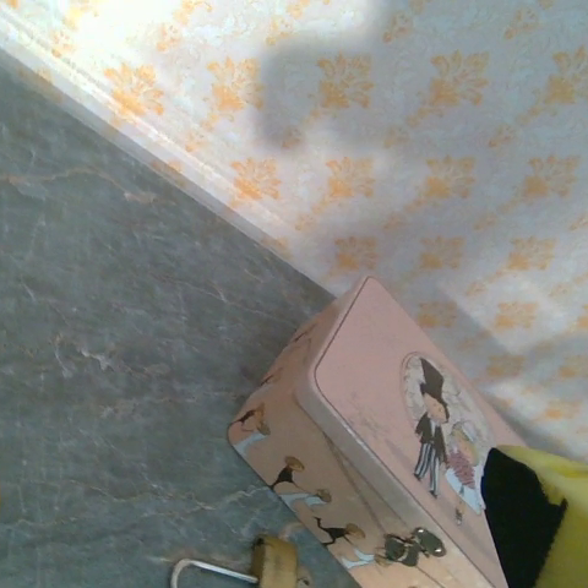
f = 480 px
What is the fingertip distance to the padlock? Use cm. Format: JSON
Answer: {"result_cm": 22.8}
What is the fingertip distance to the pink tin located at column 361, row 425? Use cm. Format: JSON
Answer: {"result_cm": 21.2}
